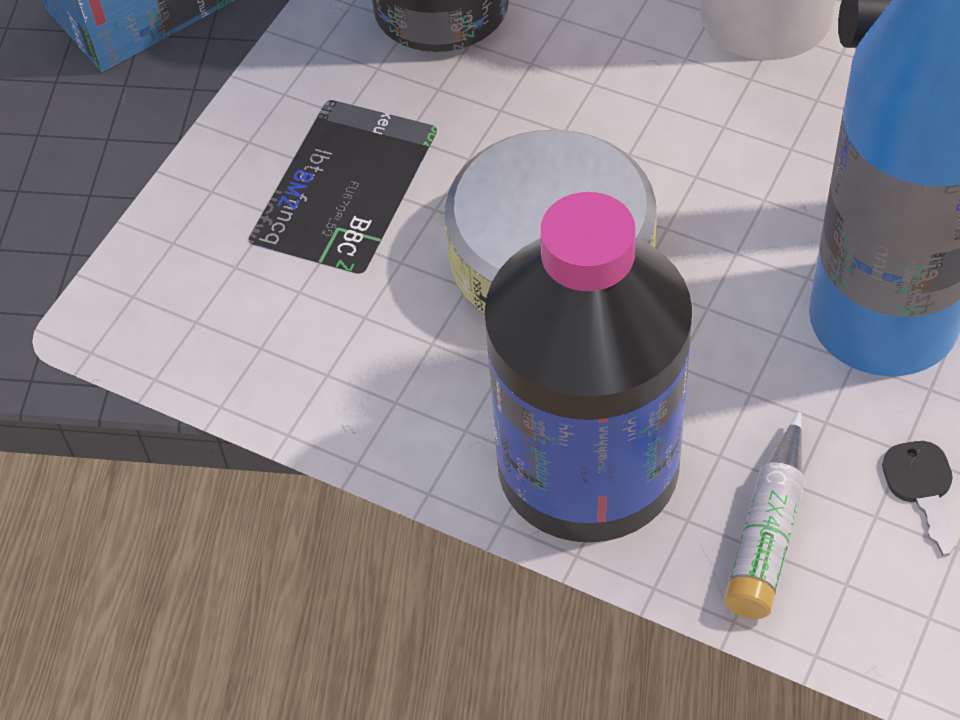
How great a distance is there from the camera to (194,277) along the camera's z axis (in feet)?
2.38

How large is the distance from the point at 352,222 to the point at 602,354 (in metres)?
0.21

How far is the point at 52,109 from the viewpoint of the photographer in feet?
2.58

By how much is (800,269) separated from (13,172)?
1.129ft

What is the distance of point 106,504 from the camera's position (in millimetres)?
1393

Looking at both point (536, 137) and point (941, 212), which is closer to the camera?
point (941, 212)

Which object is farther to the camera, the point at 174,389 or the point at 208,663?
the point at 208,663

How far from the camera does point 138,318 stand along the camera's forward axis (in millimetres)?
716

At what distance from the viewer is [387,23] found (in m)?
0.78

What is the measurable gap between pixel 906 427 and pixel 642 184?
14.1 centimetres

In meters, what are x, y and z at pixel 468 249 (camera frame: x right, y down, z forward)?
(-0.005, -0.043, 0.684)

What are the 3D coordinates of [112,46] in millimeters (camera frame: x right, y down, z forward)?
(-167, -142, 789)

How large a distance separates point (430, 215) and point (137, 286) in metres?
0.13

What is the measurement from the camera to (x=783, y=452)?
2.123 feet

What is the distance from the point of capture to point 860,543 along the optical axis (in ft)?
2.10

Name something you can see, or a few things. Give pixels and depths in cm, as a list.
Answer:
- card (343, 186): 74.9 cm
- bottle (588, 373): 56.2 cm

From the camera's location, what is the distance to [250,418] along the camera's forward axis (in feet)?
2.25

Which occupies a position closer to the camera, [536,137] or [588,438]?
[588,438]
